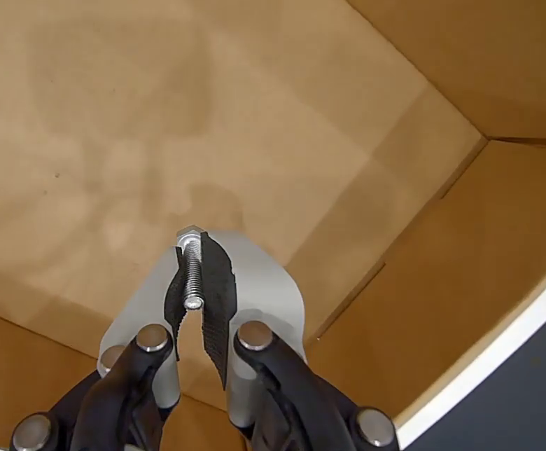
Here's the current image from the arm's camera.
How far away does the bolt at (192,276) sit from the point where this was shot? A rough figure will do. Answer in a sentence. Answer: The bolt at (192,276) sits about 12 centimetres away.
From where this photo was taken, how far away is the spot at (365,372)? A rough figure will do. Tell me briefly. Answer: Approximately 15 centimetres.
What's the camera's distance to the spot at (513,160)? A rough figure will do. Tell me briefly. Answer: About 16 centimetres.
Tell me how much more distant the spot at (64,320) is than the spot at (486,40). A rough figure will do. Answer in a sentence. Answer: That's about 3 centimetres.
